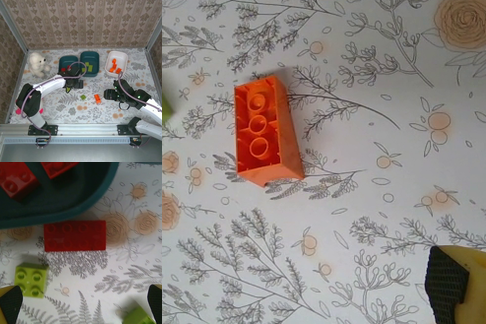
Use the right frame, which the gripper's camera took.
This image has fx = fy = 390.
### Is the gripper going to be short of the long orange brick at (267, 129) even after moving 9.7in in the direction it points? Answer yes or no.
No.

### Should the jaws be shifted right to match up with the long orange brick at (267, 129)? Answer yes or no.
No.

